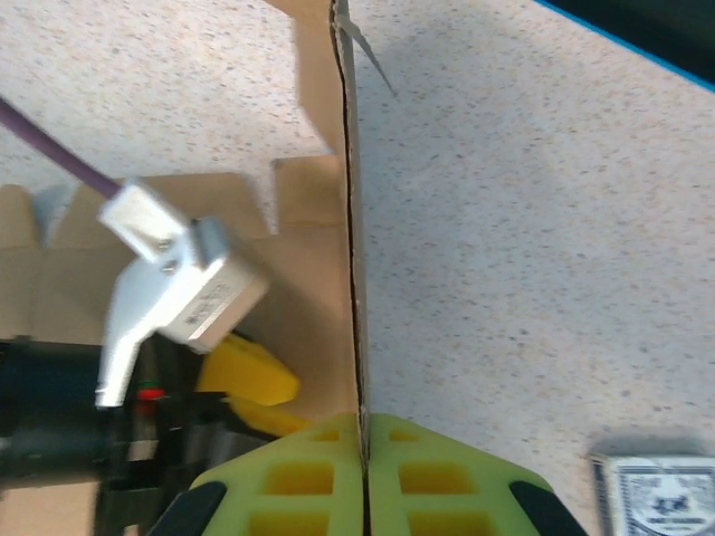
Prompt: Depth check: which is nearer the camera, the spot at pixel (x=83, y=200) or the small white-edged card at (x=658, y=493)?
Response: The small white-edged card at (x=658, y=493).

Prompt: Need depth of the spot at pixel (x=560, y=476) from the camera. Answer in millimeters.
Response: 258 millimeters.

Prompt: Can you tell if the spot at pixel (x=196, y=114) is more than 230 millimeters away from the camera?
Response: Yep.

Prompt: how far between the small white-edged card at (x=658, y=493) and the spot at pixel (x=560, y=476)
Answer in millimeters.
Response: 49 millimeters.

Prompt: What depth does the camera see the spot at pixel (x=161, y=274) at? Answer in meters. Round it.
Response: 0.16 meters.

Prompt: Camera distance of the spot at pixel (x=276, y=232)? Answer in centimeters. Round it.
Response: 31 centimeters.

